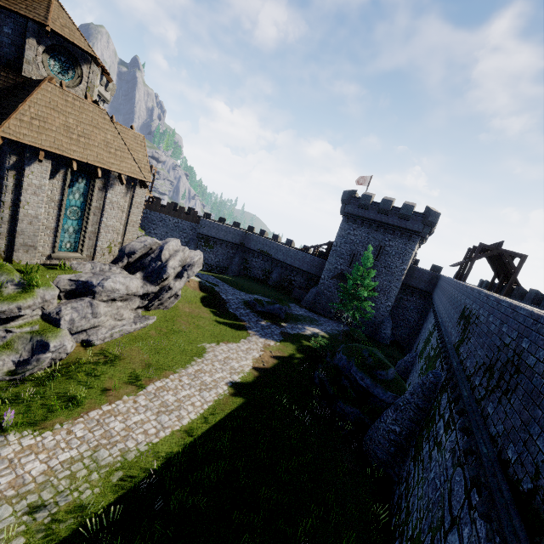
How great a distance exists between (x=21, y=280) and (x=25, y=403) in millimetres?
5487

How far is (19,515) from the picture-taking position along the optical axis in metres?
7.84

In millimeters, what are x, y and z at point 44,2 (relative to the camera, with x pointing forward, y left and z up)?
(15047, 12578, 14929)

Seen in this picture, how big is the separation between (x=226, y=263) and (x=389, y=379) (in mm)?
36354

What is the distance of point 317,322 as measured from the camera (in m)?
33.7

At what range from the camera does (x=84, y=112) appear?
1491 cm

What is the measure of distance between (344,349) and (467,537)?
16.6 m

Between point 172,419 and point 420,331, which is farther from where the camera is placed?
point 420,331

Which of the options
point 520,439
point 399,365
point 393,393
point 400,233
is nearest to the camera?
point 520,439

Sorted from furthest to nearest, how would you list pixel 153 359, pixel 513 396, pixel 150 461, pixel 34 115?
pixel 153 359 > pixel 34 115 > pixel 150 461 > pixel 513 396

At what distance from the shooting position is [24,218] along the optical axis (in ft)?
43.7

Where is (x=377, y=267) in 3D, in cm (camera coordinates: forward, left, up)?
(3506, -1364, 60)

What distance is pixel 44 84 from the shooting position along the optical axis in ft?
44.0

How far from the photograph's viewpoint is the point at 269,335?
25391mm

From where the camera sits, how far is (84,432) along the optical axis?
35.4ft

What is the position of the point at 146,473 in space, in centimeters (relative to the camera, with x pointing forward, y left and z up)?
(1012, 466, -748)

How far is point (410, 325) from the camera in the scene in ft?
118

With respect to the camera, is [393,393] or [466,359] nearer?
[466,359]

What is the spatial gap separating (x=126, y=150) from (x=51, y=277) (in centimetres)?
856

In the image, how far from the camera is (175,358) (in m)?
17.2

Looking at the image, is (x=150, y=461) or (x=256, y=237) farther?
(x=256, y=237)

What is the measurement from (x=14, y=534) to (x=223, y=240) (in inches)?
1674

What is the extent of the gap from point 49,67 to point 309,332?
2801cm
